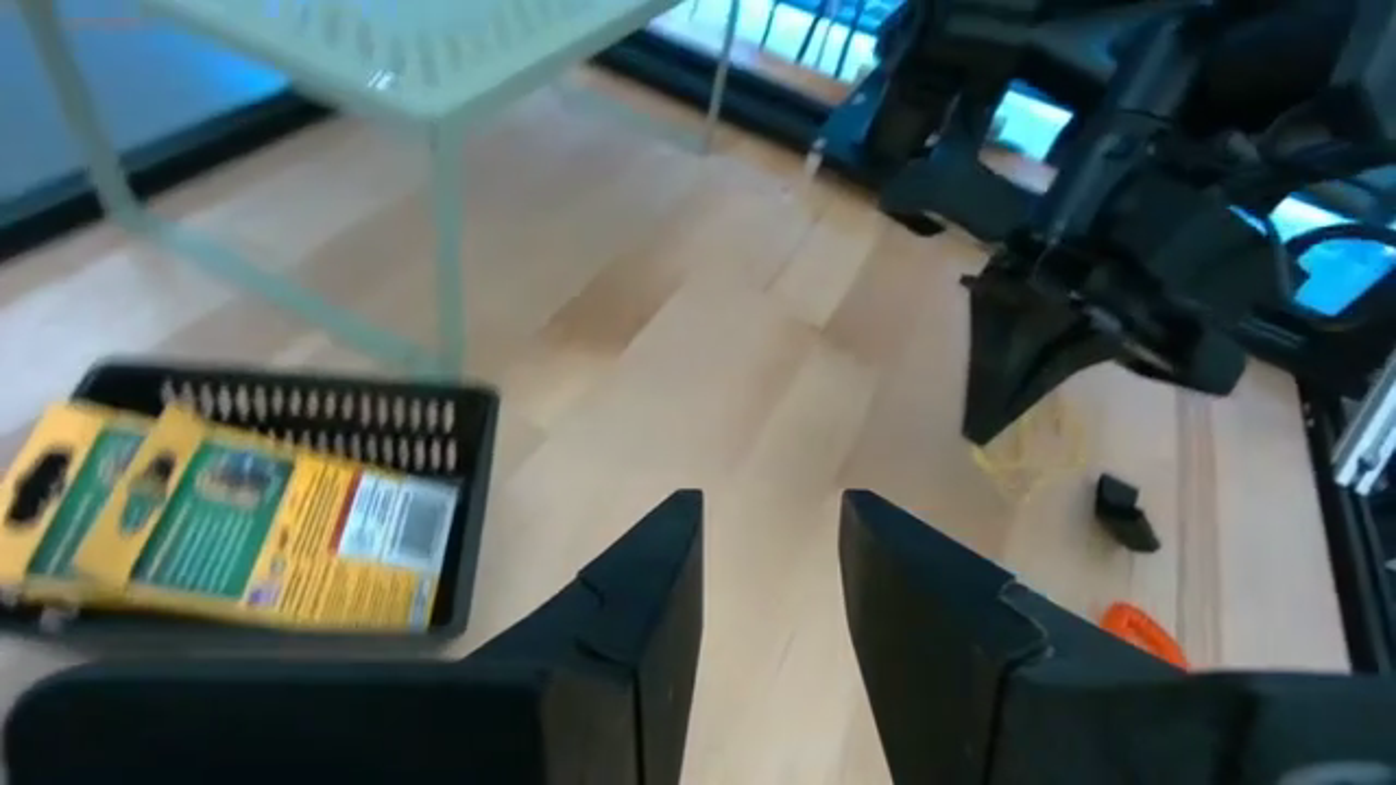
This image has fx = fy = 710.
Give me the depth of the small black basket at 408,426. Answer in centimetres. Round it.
Approx. 31 centimetres.

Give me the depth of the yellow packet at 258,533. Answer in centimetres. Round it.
Approx. 26 centimetres.

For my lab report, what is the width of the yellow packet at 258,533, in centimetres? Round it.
Approx. 7 centimetres.

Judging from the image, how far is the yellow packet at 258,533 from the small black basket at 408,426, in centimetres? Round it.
Approx. 7 centimetres.

